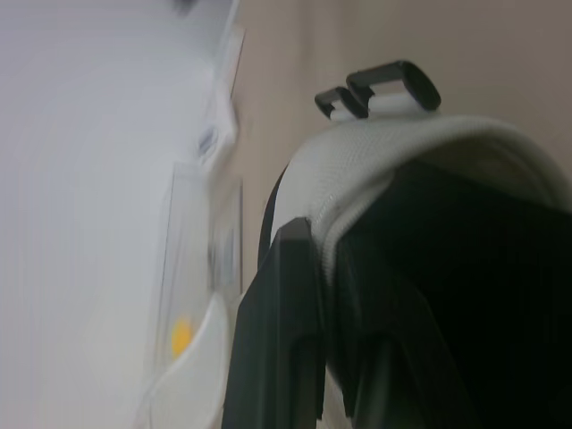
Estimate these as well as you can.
Let me know the depth of point column 342, row 201. Give it in mm.
Answer: 78 mm
Identify whichever of point column 366, row 85 and the strap at column 401, row 151 lies farther from the camera.
Answer: point column 366, row 85
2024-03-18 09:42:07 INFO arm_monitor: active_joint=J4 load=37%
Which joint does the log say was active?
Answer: J4
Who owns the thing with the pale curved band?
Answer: The photo can't tell me that.
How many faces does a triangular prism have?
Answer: Five faces
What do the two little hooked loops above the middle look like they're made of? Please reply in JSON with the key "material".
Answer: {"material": "black plastic or metal"}
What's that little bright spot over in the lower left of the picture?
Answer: It's a small, blurry yellow object, too indistinct to name for sure.
Please compare point column 360, row 100 and point column 401, row 280 and say which is nearer to the camera.
Answer: point column 401, row 280
